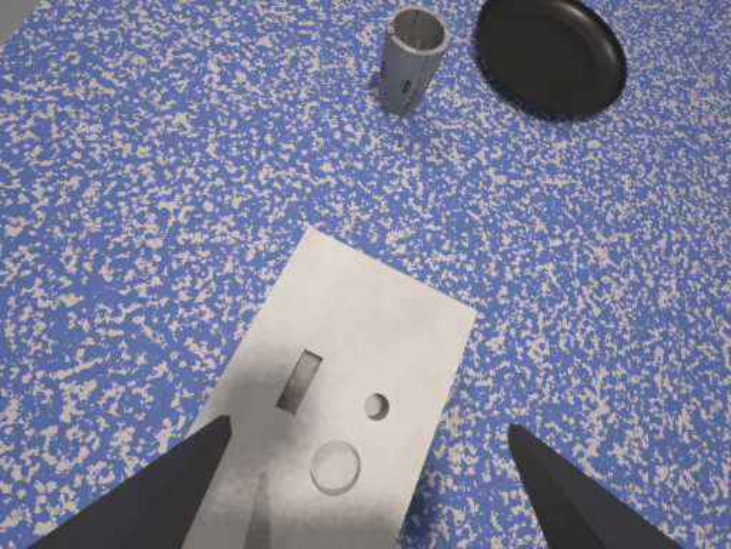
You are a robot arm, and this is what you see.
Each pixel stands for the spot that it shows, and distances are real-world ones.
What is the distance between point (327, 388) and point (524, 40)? approx. 397 mm
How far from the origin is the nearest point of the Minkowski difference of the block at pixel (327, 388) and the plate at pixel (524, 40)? approx. 228 mm
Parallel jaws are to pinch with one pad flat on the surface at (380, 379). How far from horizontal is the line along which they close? approx. 90°
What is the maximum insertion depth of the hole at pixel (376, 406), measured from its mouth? approx. 19 mm
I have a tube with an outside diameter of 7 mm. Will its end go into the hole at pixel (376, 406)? yes
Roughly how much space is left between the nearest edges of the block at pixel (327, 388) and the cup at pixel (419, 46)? approx. 151 mm
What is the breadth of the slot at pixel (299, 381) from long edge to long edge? approx. 11 mm
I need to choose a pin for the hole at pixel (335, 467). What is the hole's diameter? approx. 24 mm
